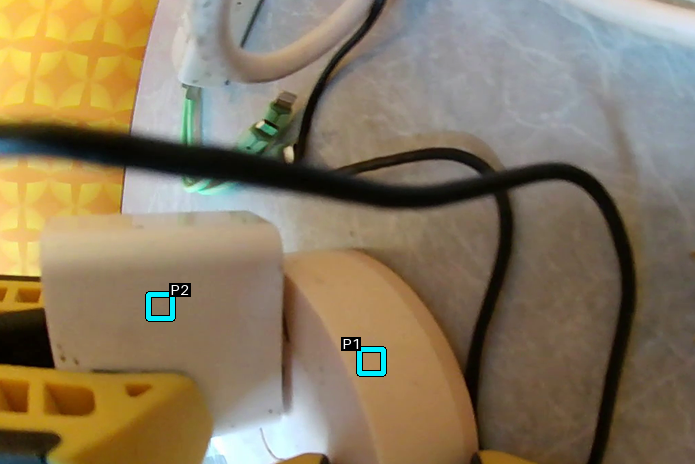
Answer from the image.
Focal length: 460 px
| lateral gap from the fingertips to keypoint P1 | left 0.005 metres |
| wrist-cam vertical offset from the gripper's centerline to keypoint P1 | up 0.022 metres |
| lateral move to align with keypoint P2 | left 0.044 metres |
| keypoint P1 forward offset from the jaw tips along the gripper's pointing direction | 0.007 metres |
